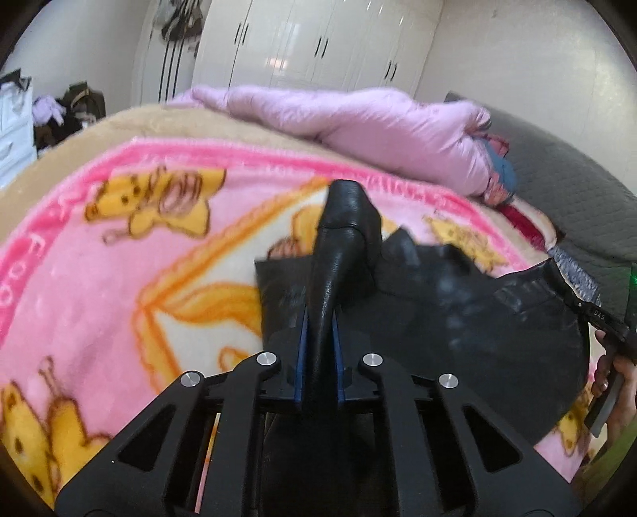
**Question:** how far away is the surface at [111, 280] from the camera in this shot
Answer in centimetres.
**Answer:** 17.1 cm

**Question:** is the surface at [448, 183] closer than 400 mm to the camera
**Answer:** No

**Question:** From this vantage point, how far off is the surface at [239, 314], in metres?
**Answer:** 0.201 m

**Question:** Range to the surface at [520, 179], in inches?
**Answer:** 40.5 in

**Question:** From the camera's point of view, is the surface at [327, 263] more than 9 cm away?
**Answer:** Yes

